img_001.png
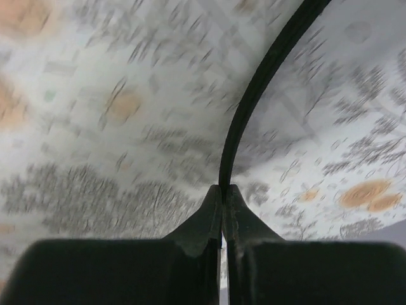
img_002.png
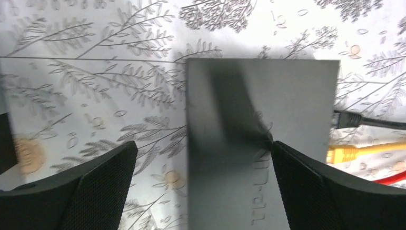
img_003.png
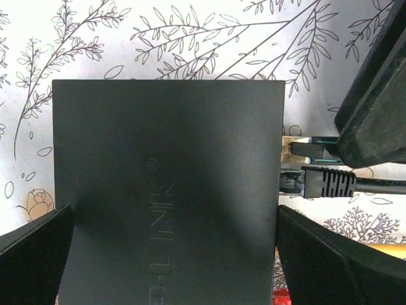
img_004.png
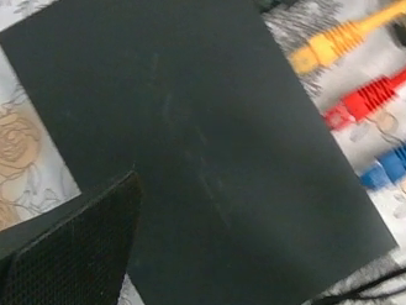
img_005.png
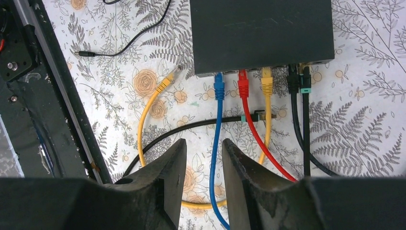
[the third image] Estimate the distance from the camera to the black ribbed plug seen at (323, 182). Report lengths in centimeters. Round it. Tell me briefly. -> Close to 15 centimetres.
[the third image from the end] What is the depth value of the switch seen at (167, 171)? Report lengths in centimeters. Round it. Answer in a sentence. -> That's 14 centimetres.
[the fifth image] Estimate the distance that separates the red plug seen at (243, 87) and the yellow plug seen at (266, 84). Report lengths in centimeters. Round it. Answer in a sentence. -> It comes to 3 centimetres.
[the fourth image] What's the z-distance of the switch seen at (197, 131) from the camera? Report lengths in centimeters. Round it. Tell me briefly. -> Approximately 22 centimetres.
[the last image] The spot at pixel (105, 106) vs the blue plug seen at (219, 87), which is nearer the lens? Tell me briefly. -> The blue plug seen at (219, 87), it seems.
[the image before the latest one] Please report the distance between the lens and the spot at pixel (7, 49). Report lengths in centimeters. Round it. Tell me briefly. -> Somewhere near 23 centimetres.
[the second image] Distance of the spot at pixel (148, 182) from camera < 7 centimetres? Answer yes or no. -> No
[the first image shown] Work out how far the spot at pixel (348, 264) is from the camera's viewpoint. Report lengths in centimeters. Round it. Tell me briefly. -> About 3 centimetres.
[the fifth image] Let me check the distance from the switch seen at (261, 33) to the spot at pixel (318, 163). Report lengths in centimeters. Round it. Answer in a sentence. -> That's roughly 17 centimetres.
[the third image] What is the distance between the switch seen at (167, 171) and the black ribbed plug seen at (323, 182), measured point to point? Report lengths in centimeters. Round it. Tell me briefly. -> Roughly 7 centimetres.
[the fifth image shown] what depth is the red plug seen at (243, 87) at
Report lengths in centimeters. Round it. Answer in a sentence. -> That's 25 centimetres.
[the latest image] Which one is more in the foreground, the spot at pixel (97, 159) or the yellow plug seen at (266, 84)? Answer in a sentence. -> Pretty sure it's the yellow plug seen at (266, 84).
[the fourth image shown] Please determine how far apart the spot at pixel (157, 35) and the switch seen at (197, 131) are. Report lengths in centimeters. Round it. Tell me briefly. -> Around 4 centimetres, point to point.
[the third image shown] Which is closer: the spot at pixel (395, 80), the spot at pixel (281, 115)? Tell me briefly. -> Going with the spot at pixel (395, 80).
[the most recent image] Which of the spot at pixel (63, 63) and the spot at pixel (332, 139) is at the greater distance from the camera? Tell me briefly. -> Looks like the spot at pixel (63, 63).
